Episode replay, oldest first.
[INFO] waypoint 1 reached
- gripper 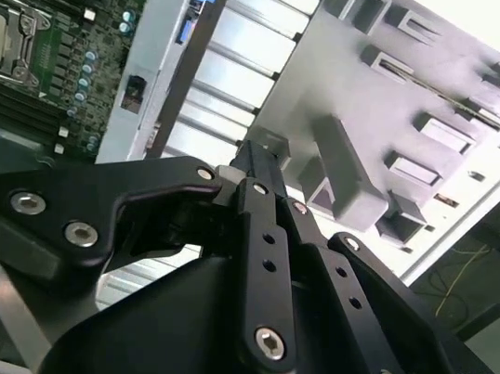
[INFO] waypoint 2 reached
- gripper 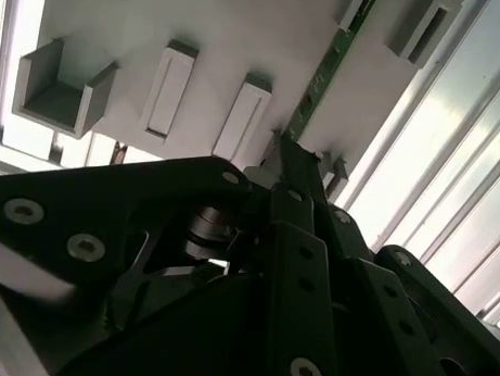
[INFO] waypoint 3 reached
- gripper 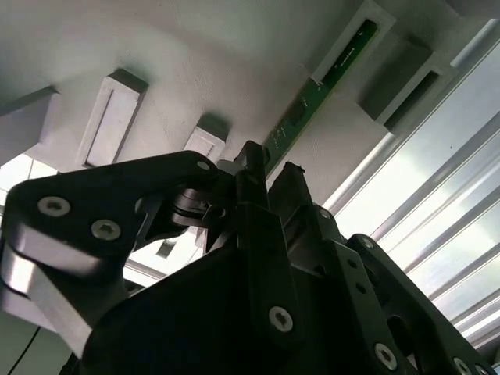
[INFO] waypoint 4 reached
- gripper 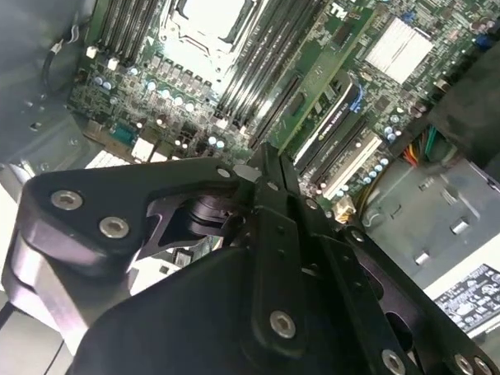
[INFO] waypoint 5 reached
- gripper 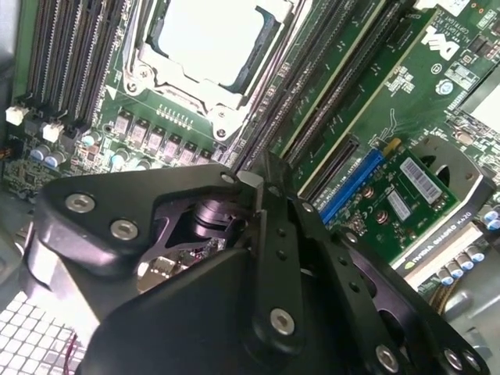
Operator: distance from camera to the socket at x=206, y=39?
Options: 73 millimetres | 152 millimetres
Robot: 152 millimetres
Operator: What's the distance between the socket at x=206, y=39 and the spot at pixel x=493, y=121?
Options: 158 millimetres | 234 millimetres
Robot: 158 millimetres
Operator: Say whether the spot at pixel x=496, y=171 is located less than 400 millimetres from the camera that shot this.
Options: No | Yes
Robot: Yes
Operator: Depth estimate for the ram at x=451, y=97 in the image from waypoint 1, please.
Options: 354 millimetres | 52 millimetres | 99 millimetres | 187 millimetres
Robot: 354 millimetres
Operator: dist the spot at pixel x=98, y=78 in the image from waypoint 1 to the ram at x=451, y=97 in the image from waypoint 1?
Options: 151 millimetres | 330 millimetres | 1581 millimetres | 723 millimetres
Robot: 330 millimetres
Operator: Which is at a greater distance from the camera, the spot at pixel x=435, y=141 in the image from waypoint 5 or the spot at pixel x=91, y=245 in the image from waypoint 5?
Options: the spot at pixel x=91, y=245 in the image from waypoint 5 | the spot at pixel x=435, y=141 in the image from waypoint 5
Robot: the spot at pixel x=435, y=141 in the image from waypoint 5
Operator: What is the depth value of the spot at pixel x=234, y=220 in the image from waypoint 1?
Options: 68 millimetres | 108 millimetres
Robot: 108 millimetres
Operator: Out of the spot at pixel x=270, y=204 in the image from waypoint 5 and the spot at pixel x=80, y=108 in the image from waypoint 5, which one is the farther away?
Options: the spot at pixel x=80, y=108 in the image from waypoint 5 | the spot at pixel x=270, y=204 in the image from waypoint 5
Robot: the spot at pixel x=80, y=108 in the image from waypoint 5
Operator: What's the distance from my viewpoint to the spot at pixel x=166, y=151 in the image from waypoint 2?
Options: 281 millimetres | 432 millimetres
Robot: 281 millimetres
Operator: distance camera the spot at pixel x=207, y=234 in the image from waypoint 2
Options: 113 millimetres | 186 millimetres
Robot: 113 millimetres
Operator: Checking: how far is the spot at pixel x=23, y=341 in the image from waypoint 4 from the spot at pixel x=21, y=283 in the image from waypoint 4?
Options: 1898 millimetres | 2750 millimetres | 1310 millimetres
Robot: 1898 millimetres
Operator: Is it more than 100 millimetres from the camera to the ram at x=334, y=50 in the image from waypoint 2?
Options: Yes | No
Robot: Yes
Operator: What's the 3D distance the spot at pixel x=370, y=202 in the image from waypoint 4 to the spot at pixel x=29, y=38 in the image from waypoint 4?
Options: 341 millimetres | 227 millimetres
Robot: 341 millimetres
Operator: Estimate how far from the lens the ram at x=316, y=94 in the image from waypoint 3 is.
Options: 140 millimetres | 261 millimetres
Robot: 140 millimetres
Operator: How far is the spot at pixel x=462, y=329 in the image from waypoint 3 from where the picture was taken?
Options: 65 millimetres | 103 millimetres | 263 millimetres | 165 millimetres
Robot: 263 millimetres
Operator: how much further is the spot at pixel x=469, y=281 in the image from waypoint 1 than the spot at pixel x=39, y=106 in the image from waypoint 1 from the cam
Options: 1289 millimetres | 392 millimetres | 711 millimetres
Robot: 1289 millimetres
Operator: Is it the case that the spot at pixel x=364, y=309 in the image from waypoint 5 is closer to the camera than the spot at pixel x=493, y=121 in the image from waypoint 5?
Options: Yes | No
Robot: Yes
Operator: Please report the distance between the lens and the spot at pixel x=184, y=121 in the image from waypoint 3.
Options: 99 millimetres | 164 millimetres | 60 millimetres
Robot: 164 millimetres
